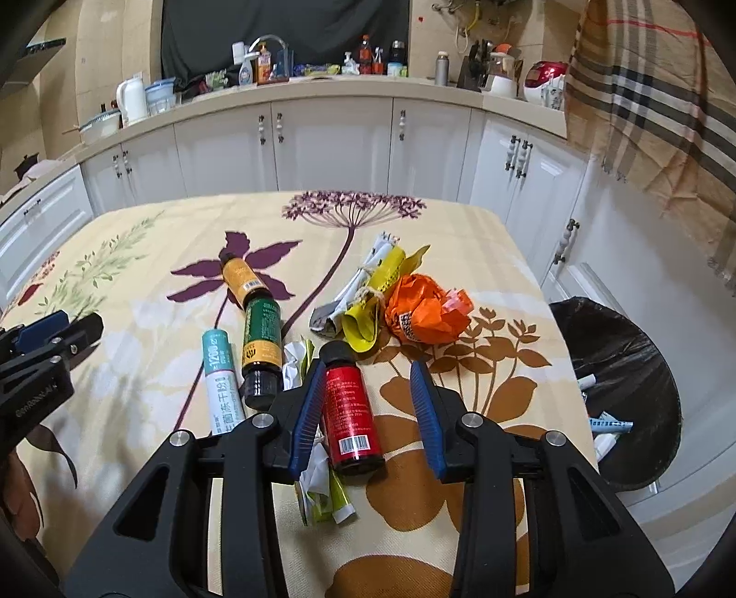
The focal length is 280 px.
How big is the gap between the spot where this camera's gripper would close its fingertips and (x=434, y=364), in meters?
0.054

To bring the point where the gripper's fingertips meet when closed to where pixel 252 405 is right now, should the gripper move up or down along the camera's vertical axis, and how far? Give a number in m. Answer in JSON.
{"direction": "down", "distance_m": 0.021}

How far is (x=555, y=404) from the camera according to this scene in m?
0.140

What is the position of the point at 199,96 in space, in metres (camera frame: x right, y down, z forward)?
(-0.963, -1.132, 1.088)

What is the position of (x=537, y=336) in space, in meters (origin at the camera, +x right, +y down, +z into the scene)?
(0.122, 0.029, 0.179)

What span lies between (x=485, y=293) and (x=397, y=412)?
0.124 metres

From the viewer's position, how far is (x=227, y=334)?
0.165 meters

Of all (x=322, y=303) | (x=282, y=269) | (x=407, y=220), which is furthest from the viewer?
(x=407, y=220)

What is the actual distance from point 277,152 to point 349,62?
75.5cm

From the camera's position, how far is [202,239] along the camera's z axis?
0.273 meters

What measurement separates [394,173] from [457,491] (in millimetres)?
1077

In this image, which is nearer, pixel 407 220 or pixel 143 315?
pixel 143 315

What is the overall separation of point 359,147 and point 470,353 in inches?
38.42

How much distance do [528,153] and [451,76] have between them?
874mm

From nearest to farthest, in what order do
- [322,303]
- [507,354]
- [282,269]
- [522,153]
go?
[507,354] < [322,303] < [282,269] < [522,153]

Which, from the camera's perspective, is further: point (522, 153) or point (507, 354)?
point (522, 153)

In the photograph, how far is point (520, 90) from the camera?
85.6 cm

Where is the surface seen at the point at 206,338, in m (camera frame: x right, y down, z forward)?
(-0.104, 0.027, 0.158)

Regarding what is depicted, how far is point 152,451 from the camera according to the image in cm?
11.0

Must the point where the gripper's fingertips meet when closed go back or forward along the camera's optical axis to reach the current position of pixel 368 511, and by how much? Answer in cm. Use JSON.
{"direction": "back", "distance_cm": 2.6}

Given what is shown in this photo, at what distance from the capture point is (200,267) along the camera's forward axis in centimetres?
23.4

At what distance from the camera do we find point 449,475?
0.063 metres

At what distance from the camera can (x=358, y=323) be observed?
16.5 centimetres

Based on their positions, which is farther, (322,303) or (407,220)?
(407,220)

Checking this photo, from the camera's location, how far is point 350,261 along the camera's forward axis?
0.244 m

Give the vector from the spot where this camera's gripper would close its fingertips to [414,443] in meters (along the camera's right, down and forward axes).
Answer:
(0.022, 0.038, 0.001)
